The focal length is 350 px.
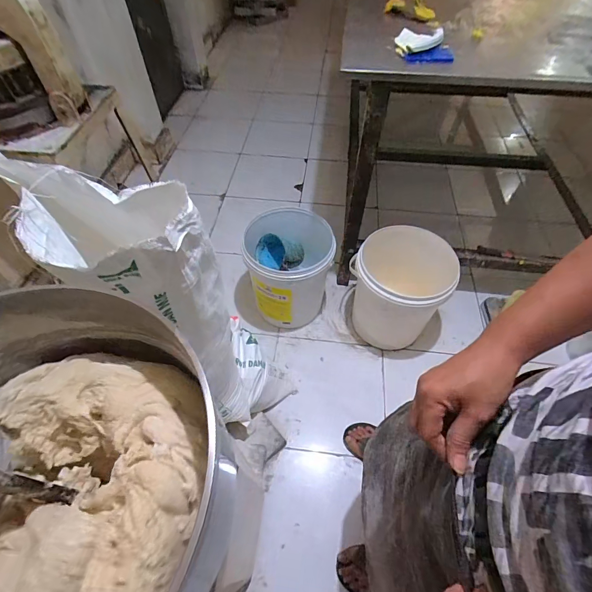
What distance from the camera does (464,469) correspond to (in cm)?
31.2

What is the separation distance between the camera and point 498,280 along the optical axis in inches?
58.82

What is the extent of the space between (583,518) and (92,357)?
0.639m

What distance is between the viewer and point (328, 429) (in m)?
1.166

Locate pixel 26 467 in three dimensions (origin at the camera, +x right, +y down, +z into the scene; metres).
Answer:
(-0.407, 0.258, 0.525)

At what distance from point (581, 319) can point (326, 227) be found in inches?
40.62

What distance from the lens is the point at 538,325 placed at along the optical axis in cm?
30.1

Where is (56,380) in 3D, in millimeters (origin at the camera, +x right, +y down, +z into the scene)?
(-367, 129, 534)

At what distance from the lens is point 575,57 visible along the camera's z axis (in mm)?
808

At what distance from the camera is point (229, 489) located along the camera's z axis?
1.013m

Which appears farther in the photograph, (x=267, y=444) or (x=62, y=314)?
(x=267, y=444)

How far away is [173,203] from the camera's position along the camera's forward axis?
0.578m

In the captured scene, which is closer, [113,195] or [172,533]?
[172,533]

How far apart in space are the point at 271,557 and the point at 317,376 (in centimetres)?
55.2

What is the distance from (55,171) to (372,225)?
1.570 meters

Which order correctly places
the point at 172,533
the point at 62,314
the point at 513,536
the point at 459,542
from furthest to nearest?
the point at 62,314
the point at 172,533
the point at 459,542
the point at 513,536

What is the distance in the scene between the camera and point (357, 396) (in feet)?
4.088

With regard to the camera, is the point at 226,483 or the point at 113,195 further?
the point at 226,483

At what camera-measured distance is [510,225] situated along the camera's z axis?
1.854 meters

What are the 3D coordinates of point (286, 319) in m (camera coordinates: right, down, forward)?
(-0.038, 0.093, 1.352)

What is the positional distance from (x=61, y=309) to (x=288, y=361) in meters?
0.881

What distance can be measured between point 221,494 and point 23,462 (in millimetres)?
610

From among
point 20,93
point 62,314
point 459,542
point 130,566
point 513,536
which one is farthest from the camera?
point 20,93
